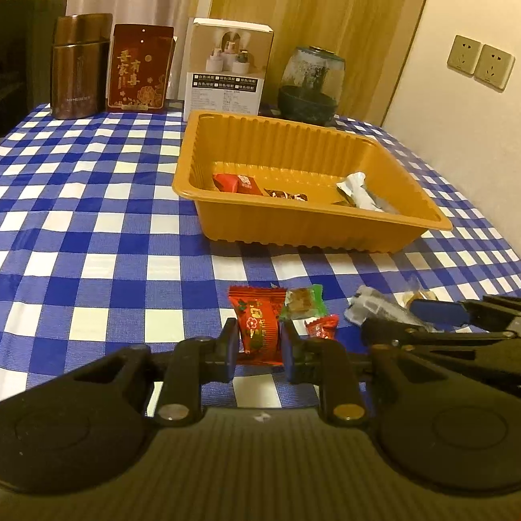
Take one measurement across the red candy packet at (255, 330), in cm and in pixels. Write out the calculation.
Actual span: about 4.2 cm
Edge pixels: (254, 364), (257, 287)
Span in the image = sqrt((257 - 254)^2 + (364 - 287)^2) = 77 px
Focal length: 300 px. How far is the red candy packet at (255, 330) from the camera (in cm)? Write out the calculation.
Distance from the camera = focal length * actual span / span in the image = 300 * 4.2 / 77 = 16.4 cm
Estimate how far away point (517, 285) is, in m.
0.33
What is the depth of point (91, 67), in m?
0.37
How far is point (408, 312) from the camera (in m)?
0.21
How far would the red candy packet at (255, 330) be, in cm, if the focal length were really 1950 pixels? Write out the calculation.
Distance from the camera = focal length * actual span / span in the image = 1950 * 4.2 / 77 = 106.4 cm
